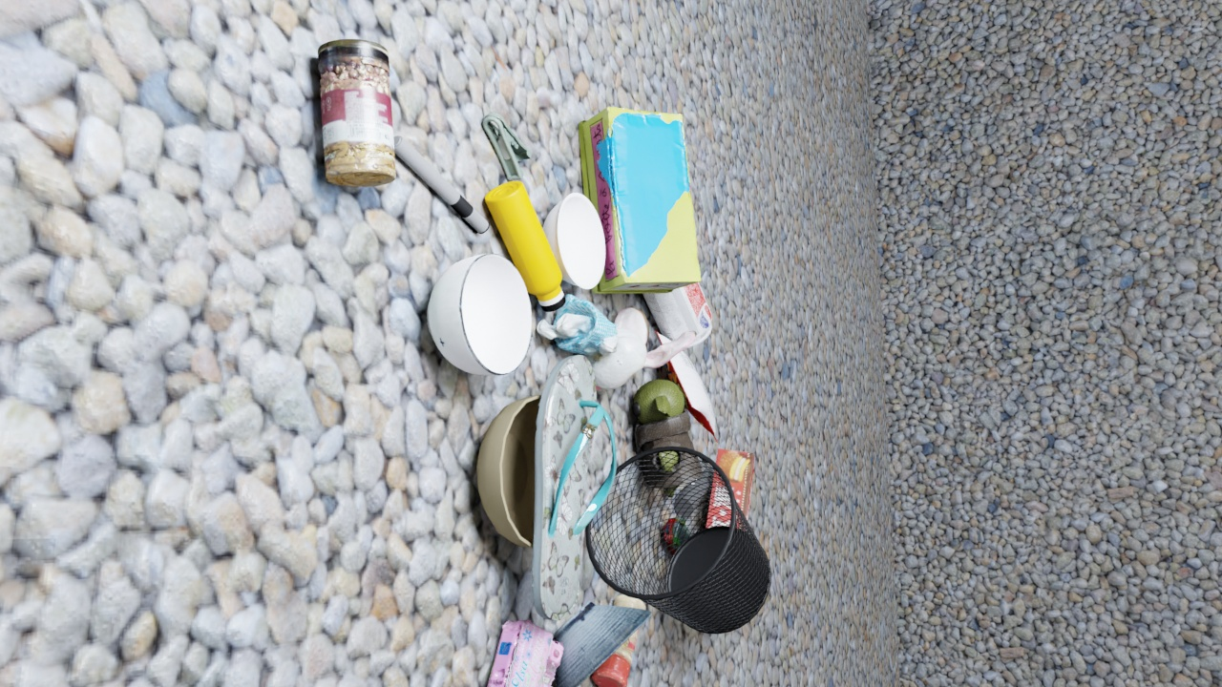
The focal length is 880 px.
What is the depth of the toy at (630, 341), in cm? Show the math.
Opposite edges: (536, 327), (710, 332)
Physical size across the line of sight ≈ 20.4 cm
Size in pixels = √((710 − 536)² + (332 − 327)²) = 174 px
Depth = focal length × physical size / size in pixels = 880 × 20.4 / 174 = 103.2 cm
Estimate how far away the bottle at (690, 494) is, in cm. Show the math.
Opposite edges: (698, 472), (698, 515)
Physical size across the line of sight ≈ 6.4 cm
Size in pixels = 515 − 472 = 43 px
Depth = focal length × physical size / size in pixels = 880 × 6.4 / 43 = 131.0 cm
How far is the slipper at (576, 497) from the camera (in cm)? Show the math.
Opposite edges: (579, 354), (564, 623)
Physical size across the line of sight ≈ 26.7 cm
Size in pixels = √((579 − 564)² + (623 − 354)²) = 269 px
Depth = focal length × physical size / size in pixels = 880 × 26.7 / 269 = 87.3 cm
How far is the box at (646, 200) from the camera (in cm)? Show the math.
Opposite edges: (626, 109), (649, 292)
Physical size across the line of sight ≈ 23.1 cm
Size in pixels = √((649 − 626)² + (292 − 109)²) = 184 px
Depth = focal length × physical size / size in pixels = 880 × 23.1 / 184 = 110.5 cm
